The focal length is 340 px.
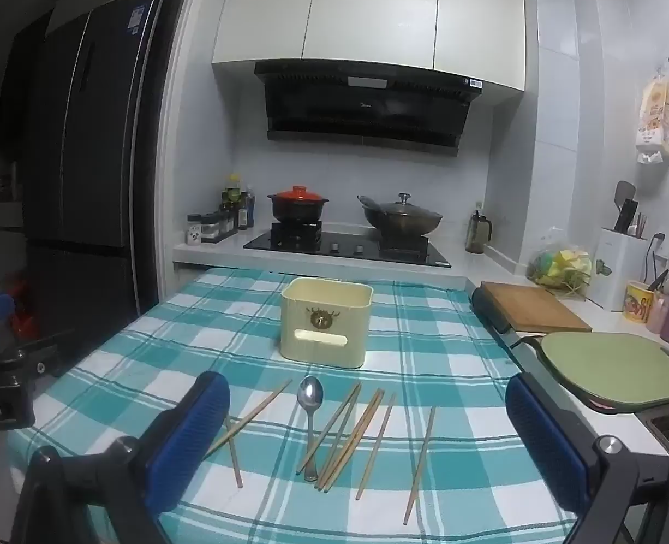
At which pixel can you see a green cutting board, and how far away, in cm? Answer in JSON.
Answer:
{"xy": [616, 371], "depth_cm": 43.3}

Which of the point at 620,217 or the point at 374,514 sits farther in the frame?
the point at 620,217

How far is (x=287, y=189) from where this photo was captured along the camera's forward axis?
5.242ft

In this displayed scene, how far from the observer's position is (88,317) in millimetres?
1179

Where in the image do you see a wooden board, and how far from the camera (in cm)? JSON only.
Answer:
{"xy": [532, 313], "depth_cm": 68.3}

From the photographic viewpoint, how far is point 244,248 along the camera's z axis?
1.177 metres

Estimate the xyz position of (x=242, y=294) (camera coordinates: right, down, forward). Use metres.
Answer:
(-0.256, 0.061, 0.907)

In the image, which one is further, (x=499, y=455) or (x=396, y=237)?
(x=396, y=237)

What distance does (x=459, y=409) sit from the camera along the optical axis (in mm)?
483

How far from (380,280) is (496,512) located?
83.0cm

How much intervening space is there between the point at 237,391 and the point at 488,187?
142.8cm

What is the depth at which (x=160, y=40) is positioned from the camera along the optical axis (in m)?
0.841

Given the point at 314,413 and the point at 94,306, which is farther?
the point at 94,306

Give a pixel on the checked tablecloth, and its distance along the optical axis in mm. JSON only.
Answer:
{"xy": [426, 332], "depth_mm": 755}

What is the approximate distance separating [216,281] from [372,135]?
923 millimetres

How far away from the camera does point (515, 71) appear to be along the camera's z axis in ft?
3.283

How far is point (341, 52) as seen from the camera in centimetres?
105.8

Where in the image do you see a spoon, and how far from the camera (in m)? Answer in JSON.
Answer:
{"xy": [311, 420], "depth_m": 0.452}

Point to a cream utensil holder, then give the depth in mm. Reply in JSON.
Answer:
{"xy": [326, 322], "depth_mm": 579}

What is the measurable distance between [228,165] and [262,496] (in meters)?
1.492

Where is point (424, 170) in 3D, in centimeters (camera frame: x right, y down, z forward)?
(42.5, -48.6, 151.0)

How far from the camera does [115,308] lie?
113.9cm
